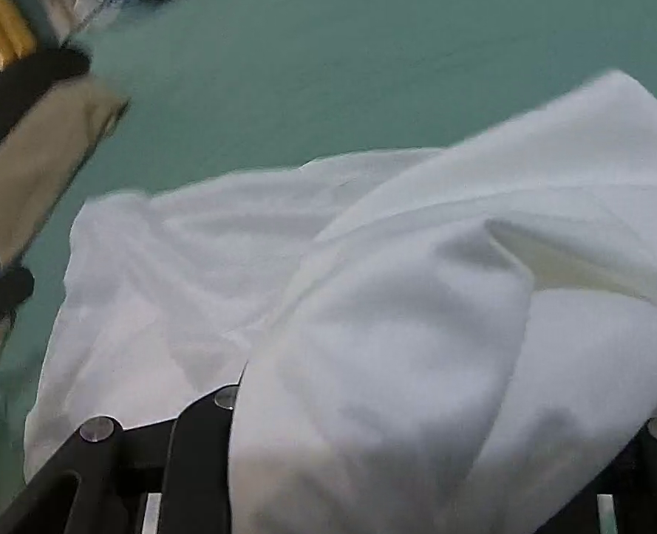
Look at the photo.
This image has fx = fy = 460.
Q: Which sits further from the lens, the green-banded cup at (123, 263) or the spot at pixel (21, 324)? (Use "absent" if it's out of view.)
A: absent
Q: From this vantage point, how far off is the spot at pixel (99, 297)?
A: 257 millimetres
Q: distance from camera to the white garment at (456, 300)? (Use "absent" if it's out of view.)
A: 78 millimetres
